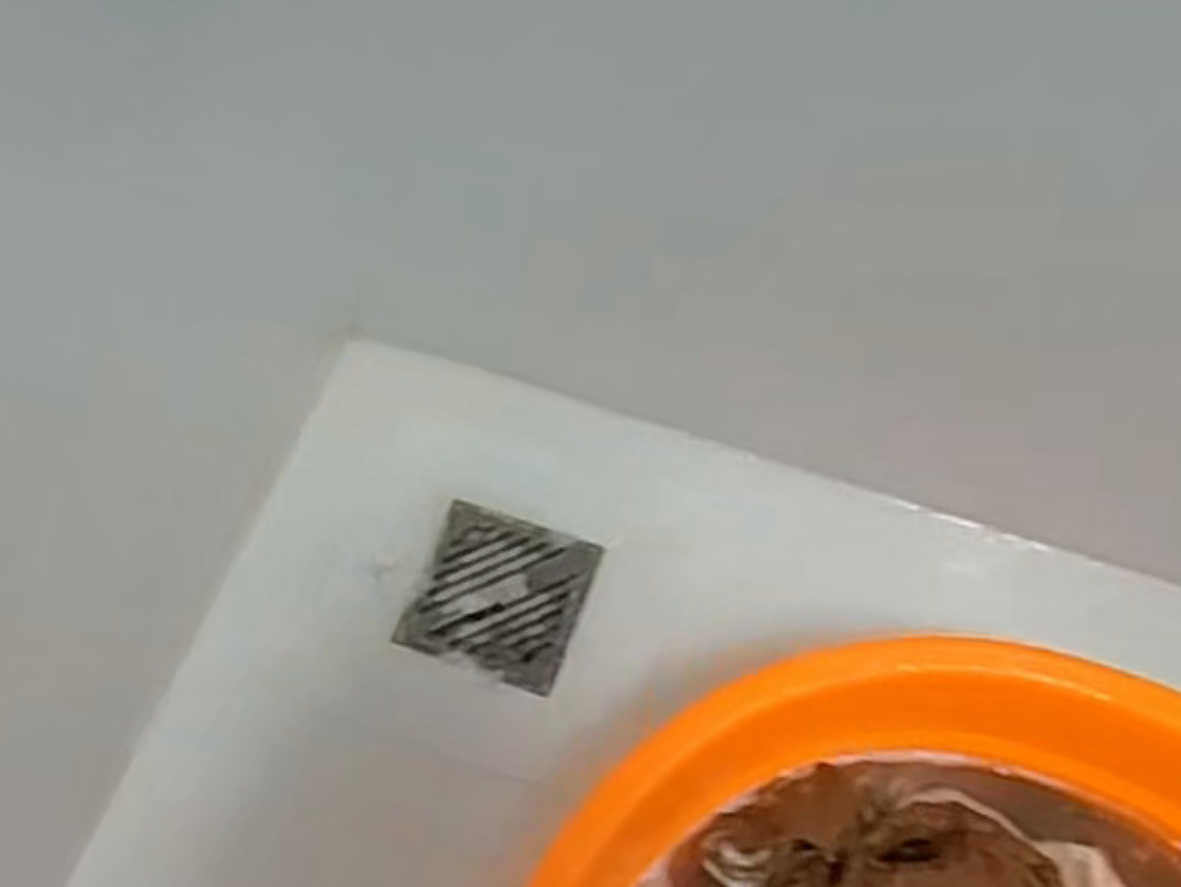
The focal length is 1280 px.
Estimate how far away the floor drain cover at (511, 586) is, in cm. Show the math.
Edges: (423, 570), (577, 626)
Physical size ≈ 9.2 cm
Size in the image = √((577 - 423)² + (626 - 570)²) = 164 px
Depth = focal length · physical size / size in the image = 1280 · 9.2 / 164 = 71.8 cm
